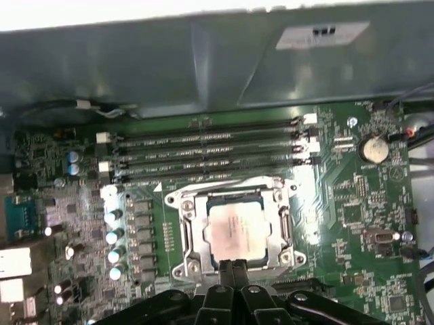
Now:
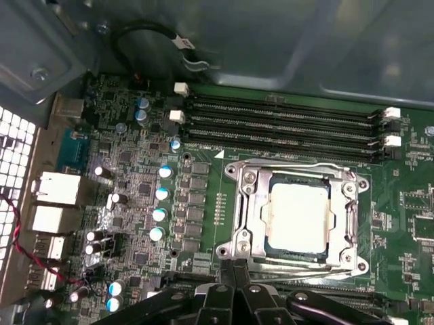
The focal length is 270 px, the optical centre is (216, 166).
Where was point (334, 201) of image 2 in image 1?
[268, 210]
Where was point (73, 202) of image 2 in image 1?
[29, 272]
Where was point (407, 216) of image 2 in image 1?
[336, 207]
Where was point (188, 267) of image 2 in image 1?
[152, 292]
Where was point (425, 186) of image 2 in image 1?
[350, 176]
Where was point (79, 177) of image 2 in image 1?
[28, 249]
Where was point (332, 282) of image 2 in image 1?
[277, 278]
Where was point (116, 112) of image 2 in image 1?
[51, 167]
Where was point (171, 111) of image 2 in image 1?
[100, 163]
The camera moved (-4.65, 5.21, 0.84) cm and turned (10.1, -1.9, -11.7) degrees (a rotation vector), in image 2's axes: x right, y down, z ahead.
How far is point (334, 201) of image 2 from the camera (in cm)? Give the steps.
In image 1: (268, 210)
Lens distortion: small
Corrected for the turn = (268, 210) rotated by (-10.1, 1.9, 11.7) degrees = (265, 272)
Parallax in y = 272 - 201 = 71 px
Pixels from centre = 272 - 166 = 106 px
Depth = (focal length * move down - pixels from centre * move ahead) / parallax = (270 * 5.21 - 106 * 0.84) / 71 = (1406.7 - 89.04) / 71 = 1317.66 / 71 = 18.6 cm
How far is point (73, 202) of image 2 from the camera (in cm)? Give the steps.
In image 1: (29, 272)
Lens distortion: small
Corrected for the turn = (29, 272) rotated by (-10.1, 1.9, 11.7) degrees = (5, 285)
Parallax in y = 285 - 202 = 83 px
Pixels from centre = 285 - 166 = 119 px
Depth = (focal length * move down - pixels from centre * move ahead) / parallax = (270 * 5.21 - 119 * 0.84) / 83 = (1406.7 - 99.96) / 83 = 1306.74 / 83 = 15.7 cm
